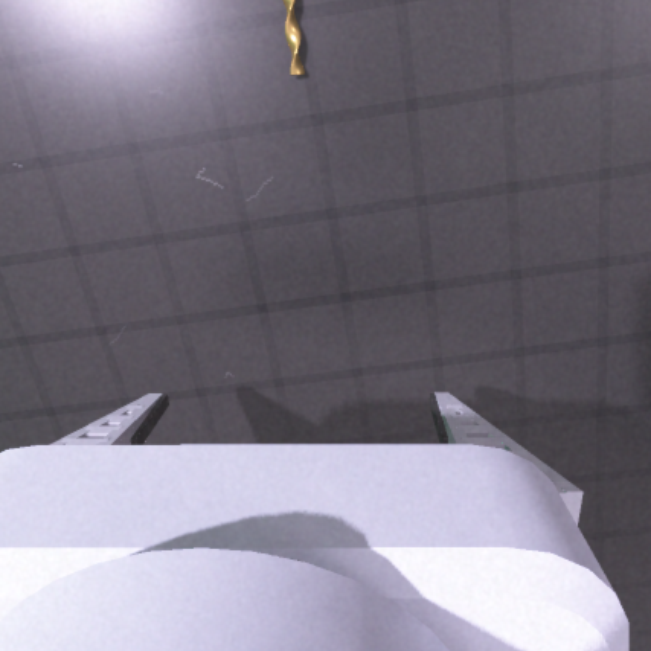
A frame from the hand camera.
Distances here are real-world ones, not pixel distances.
the spot at pixel (9, 2) to the spot at pixel (288, 264) straight line: 11.6 centimetres
the spot at pixel (148, 349) z-depth: 19.9 centimetres
viewer distance to the spot at pixel (607, 247): 17.3 centimetres
